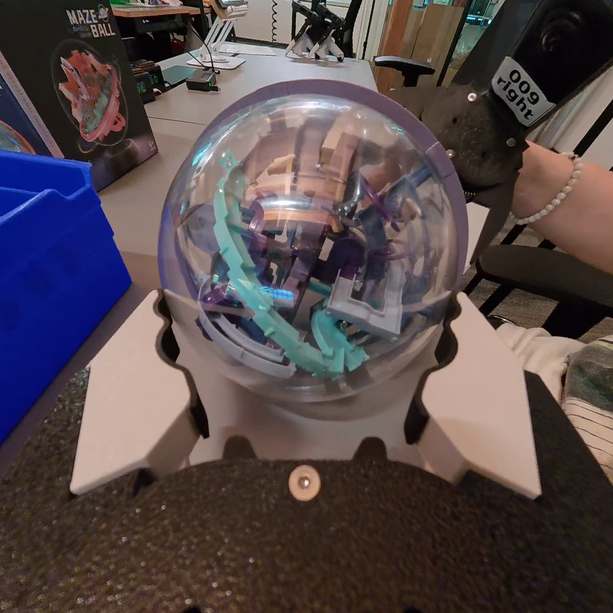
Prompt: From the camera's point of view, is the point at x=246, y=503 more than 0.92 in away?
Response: Yep

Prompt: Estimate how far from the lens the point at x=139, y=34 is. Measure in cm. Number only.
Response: 246.3

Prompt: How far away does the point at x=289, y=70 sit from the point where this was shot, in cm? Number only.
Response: 97.2

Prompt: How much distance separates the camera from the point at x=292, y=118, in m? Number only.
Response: 0.102

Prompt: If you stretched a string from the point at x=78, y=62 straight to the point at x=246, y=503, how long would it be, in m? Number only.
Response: 0.450

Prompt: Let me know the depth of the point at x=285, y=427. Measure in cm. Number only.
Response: 17.3

